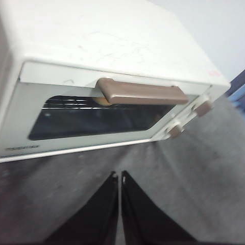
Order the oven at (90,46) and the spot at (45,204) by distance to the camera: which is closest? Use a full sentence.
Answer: Between the spot at (45,204) and the oven at (90,46), the nearer to the camera turns out to be the oven at (90,46).
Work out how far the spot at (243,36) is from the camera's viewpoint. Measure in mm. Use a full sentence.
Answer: Measured from the camera, the spot at (243,36) is 1300 mm away.
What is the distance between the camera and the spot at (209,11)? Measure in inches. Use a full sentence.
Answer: The camera is separated from the spot at (209,11) by 40.8 in.
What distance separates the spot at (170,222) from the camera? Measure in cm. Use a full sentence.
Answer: The spot at (170,222) sits 7.4 cm from the camera.
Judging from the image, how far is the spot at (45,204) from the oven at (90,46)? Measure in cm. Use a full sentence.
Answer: The direct distance between the spot at (45,204) and the oven at (90,46) works out to 22.3 cm.
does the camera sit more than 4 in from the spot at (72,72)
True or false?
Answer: True.
